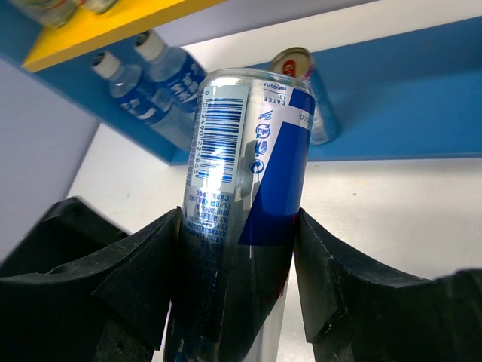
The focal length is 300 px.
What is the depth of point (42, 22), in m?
0.331
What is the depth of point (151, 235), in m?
0.105
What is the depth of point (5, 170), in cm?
60.8
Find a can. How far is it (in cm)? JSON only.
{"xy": [248, 157], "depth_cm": 11.2}
